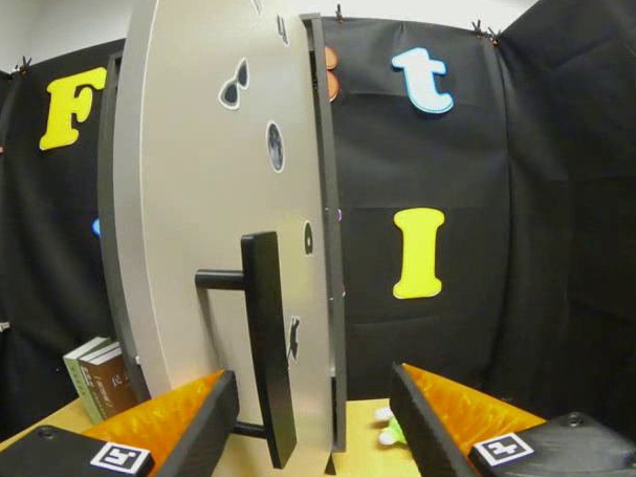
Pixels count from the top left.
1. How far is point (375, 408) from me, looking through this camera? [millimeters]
747mm.
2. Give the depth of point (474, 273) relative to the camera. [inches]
40.0in.
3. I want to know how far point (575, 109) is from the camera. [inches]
26.9in.
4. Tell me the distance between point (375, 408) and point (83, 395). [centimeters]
69.8cm.
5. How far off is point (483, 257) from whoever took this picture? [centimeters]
101.3cm.
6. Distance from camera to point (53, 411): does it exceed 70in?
No.
